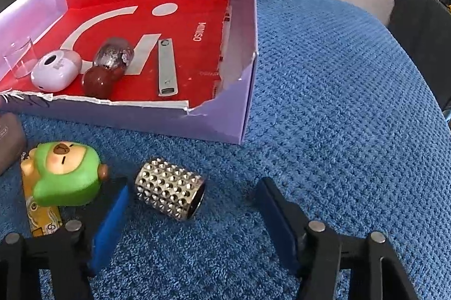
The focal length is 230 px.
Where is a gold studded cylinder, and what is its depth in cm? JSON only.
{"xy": [171, 188], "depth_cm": 10.0}
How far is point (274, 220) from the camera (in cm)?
8.4
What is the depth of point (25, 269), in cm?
4.9
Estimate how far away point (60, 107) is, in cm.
12.8
